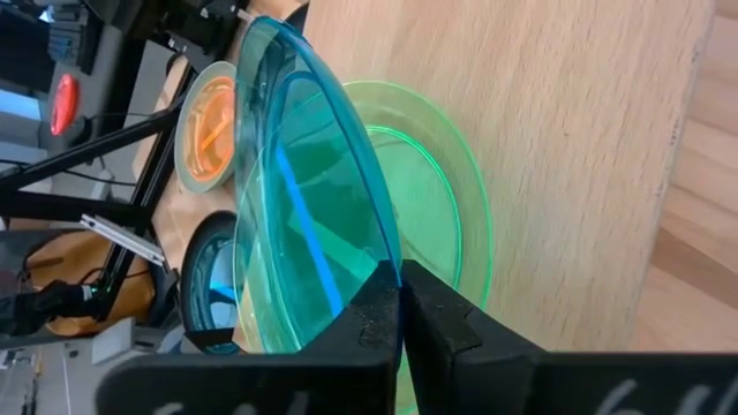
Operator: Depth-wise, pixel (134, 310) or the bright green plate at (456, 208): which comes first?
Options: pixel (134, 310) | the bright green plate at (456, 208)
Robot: the bright green plate at (456, 208)
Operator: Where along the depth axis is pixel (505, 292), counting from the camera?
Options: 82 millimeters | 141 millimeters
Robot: 141 millimeters
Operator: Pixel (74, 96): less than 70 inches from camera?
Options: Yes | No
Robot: Yes
